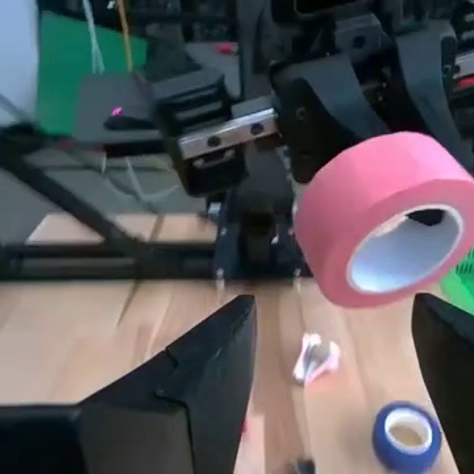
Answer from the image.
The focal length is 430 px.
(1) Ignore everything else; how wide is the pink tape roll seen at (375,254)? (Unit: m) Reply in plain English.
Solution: Best guess: 0.055 metres.
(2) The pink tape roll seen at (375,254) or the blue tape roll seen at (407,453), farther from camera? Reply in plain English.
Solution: The blue tape roll, by depth.
